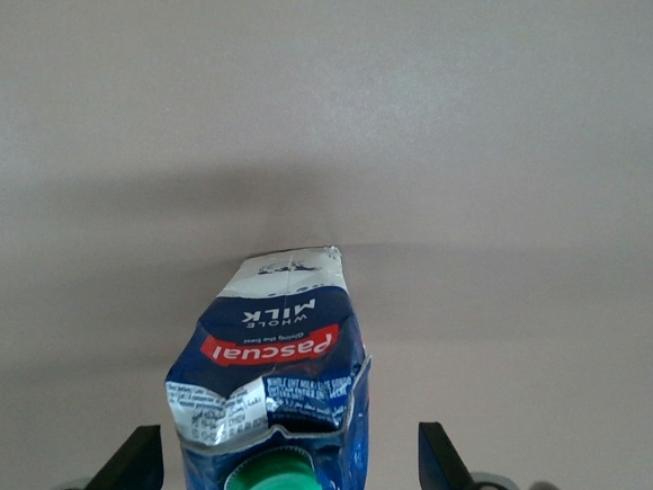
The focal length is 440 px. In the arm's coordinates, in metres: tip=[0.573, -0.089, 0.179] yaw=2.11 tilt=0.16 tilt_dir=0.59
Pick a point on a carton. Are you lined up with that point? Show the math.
Carton: at (277, 372)
Going straight down, the gripper lands at: (290, 430)
Gap right in the picture: about -0.004 m
Gap up in the picture: about 0.029 m
Picture right, in the arm's axes = (cos(yaw), sin(yaw)) = (cos(2.11), sin(2.11)) = (-0.513, 0.858)
Picture up, in the arm's axes = (-sin(yaw), cos(yaw)) = (-0.858, -0.513)
Move = gap right * picture right + gap up * picture up = -0.004 * (-0.513, 0.858) + 0.029 * (-0.858, -0.513) = (-0.023, -0.018) m
New position = tip + move = (0.573, -0.089) + (-0.023, -0.018) = (0.550, -0.107) m
Length of the move = sqrt((-0.023)^2 + (-0.018)^2) = 0.029 m
Lined up (within 0.02 m)? 0.029 >= 0.02, so no
